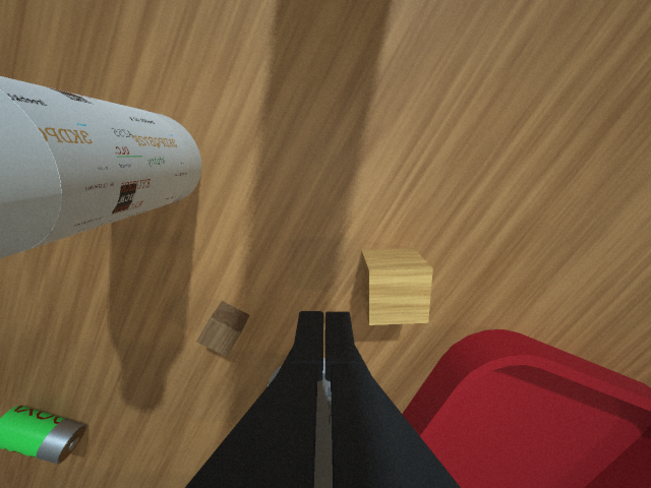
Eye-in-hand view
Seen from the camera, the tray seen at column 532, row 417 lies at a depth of 21.8 cm.
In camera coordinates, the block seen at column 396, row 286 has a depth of 14.7 cm.
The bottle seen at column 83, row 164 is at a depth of 8.2 cm.
